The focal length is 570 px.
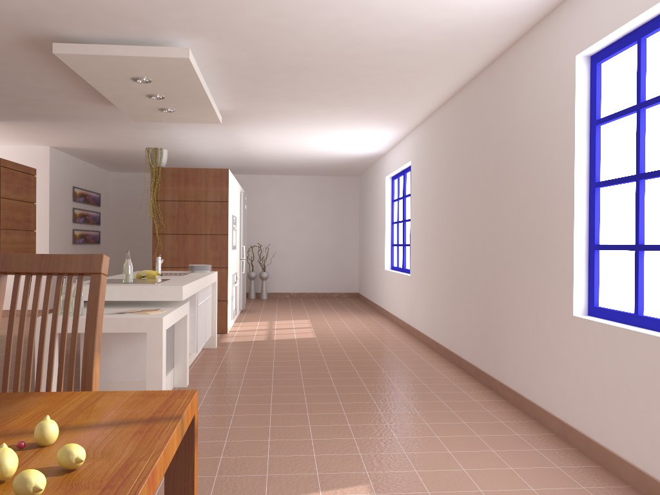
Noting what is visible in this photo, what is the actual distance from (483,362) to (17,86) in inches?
186

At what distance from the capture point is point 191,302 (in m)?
4.90

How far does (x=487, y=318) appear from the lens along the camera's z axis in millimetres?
4457

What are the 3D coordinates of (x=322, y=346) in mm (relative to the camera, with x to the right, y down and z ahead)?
(-79, 1059, 6116)

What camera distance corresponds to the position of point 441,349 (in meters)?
5.67

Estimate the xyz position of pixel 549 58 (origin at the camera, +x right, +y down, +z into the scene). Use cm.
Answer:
(133, -114, 346)

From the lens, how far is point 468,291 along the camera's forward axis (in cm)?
492

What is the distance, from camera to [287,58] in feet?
14.2

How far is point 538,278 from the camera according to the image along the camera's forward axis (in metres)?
3.58

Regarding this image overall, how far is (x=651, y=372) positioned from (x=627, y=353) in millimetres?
180

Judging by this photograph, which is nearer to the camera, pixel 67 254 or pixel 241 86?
pixel 67 254

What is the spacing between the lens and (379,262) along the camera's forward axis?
9353 mm

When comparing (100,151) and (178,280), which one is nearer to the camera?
(178,280)

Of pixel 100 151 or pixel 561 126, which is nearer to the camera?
pixel 561 126

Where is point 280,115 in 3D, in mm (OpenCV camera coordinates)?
(-544, -1443, 6226)

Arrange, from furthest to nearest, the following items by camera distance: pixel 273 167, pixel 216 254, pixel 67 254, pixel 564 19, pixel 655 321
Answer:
pixel 273 167 → pixel 216 254 → pixel 564 19 → pixel 655 321 → pixel 67 254

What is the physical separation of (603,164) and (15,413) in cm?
304

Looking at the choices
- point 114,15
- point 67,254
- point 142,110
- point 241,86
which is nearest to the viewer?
point 67,254

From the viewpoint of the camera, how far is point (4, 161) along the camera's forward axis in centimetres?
627

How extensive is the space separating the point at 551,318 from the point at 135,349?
8.85ft

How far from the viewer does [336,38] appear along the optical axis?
3895mm

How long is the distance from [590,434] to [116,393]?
2.55 metres

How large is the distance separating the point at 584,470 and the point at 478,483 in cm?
58
